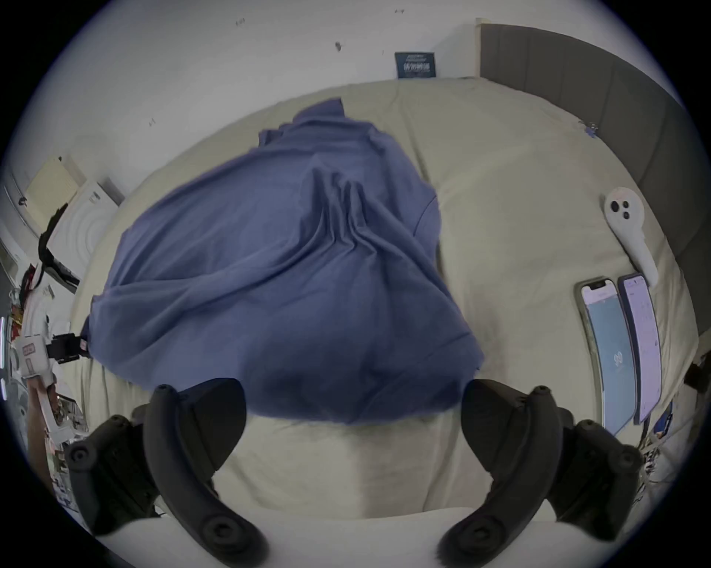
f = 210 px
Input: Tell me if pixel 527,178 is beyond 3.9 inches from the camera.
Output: yes
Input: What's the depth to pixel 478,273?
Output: Depth: 5.5 inches.
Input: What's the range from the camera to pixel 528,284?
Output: Looks like 5.1 inches.
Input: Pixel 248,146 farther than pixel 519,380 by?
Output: 8.4 inches more distance.
